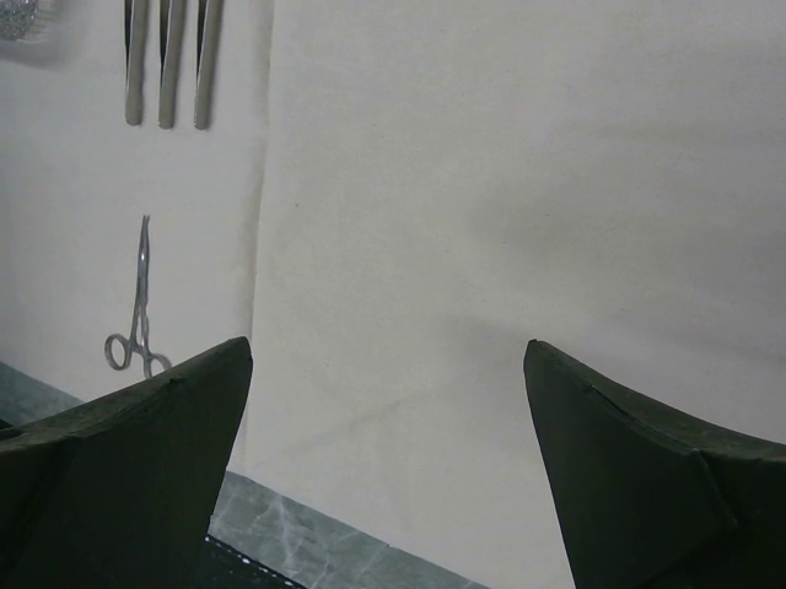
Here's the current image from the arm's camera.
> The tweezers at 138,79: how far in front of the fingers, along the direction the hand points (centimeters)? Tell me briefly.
Looks like 20.9 cm.
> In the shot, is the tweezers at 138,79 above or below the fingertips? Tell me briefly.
The tweezers at 138,79 appears above the fingertips in the shot.
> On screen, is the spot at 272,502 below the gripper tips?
Yes.
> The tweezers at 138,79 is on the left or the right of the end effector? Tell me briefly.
Left.
